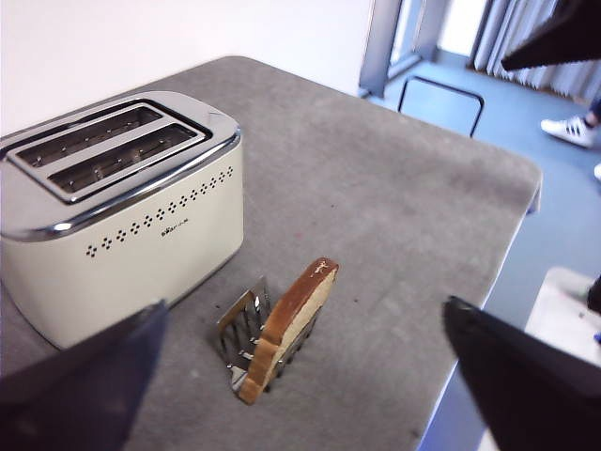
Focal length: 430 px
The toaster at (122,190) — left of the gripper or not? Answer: Yes
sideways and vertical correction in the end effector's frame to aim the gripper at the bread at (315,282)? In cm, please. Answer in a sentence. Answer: To line the gripper up with the bread at (315,282) in its own frame, it should move 0.7 centimetres right and 9.4 centimetres down.
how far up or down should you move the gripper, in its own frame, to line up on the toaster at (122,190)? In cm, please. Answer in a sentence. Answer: The TCP, moving up or down in the end effector's frame to center on the toaster at (122,190), needs to go 2.7 centimetres down.
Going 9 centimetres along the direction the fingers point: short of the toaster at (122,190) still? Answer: Yes
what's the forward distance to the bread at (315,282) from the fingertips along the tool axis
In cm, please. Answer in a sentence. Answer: The approach depth from the fingertips to the bread at (315,282) is about 19.6 centimetres.
